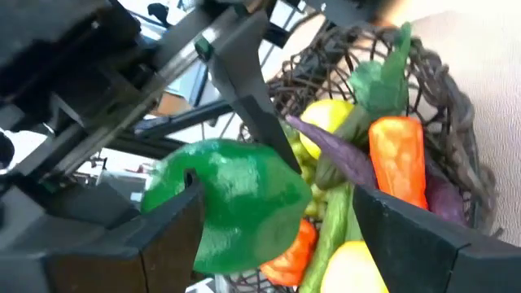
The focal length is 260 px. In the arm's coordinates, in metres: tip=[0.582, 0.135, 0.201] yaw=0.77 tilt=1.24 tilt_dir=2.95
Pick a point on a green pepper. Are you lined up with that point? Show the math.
Green pepper: pixel (236, 199)
Where the gripper would land if lowered straight down: (495, 241)
Offset right in the image: about -0.012 m
Offset up in the image: about -0.002 m
Image right, in the arm's axes = (cos(yaw), sin(yaw)) = (cos(0.77), sin(0.77)) = (0.718, 0.696)
Image up, in the arm's axes = (-sin(yaw), cos(yaw)) = (-0.696, 0.718)
Move = offset right * image right + offset up * image up = -0.012 * (0.718, 0.696) + (-0.002) * (-0.696, 0.718) = (-0.007, -0.010) m
Target = tip + move = (0.582, 0.135) + (-0.007, -0.010) = (0.575, 0.125) m
Distance to move = sqrt((-0.007)^2 + (-0.010)^2) = 0.012 m
Lined up (within 0.02 m)? 0.012 < 0.02, so yes
